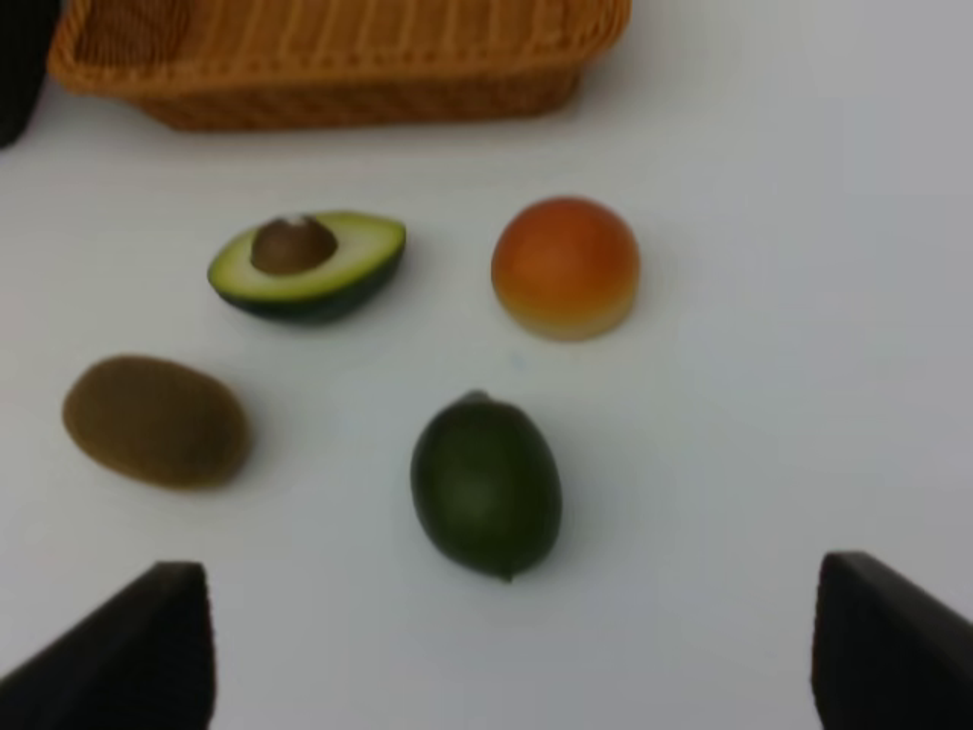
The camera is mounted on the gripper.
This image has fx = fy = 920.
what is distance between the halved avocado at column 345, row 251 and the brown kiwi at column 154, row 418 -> About 110 millimeters
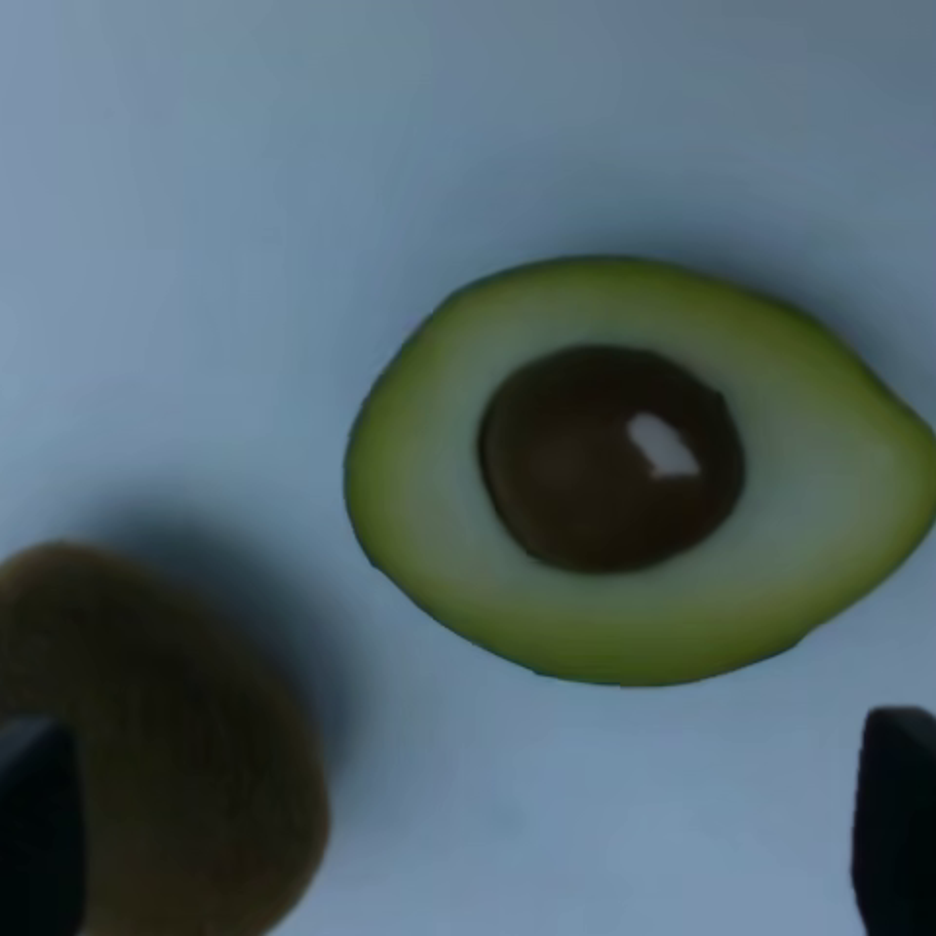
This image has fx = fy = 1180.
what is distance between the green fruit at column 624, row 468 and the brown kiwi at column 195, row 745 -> About 88 millimeters
